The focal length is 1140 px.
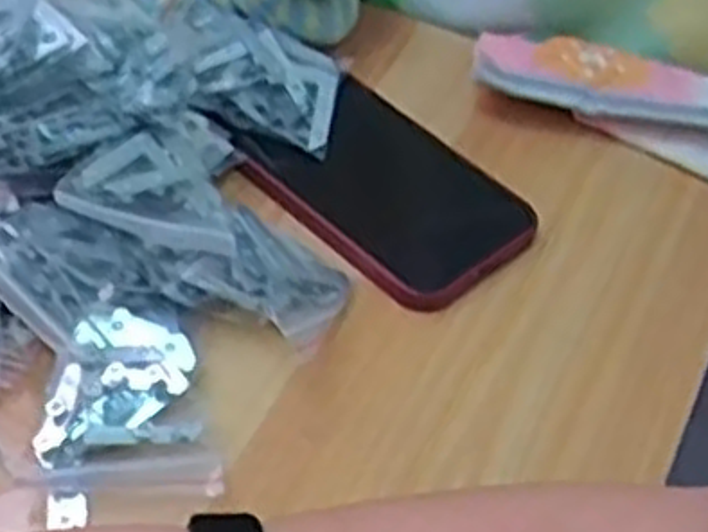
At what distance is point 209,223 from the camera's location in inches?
17.55

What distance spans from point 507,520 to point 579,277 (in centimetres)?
18.2

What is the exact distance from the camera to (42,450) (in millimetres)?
386

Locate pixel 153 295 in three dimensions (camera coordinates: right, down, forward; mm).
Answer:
(-77, 12, 433)

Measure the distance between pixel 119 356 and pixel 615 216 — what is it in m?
0.225

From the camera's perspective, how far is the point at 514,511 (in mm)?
315

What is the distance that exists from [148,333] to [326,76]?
0.158m

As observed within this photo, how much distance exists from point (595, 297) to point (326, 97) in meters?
0.147

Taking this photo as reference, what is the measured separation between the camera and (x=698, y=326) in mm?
466

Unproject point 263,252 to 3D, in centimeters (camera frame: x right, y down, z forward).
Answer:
(-3.6, -0.5, 44.3)

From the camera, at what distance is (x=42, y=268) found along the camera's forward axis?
0.405 m

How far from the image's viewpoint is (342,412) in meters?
0.422

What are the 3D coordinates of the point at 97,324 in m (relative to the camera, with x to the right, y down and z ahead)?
(-0.095, 0.022, 0.418)

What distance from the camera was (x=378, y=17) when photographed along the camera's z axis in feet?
1.937

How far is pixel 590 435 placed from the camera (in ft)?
1.419

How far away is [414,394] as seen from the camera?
1.414 feet
